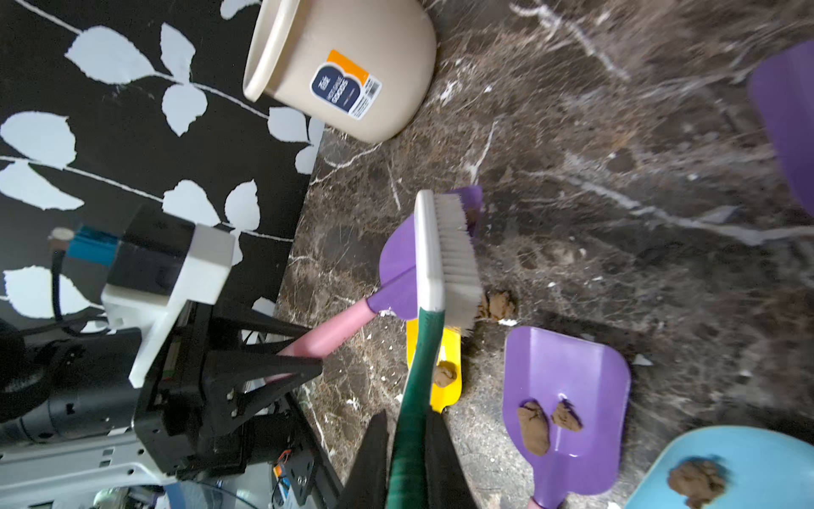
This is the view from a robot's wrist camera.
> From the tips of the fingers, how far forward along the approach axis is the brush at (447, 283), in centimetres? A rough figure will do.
4
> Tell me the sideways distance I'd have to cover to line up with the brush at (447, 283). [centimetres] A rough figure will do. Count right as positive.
2
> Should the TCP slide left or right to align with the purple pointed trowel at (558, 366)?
right
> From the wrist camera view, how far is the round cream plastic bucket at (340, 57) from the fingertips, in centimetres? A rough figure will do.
32
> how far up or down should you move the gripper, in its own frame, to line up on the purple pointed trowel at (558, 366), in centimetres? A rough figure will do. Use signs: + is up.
-5
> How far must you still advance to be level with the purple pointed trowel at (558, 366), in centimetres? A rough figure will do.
7
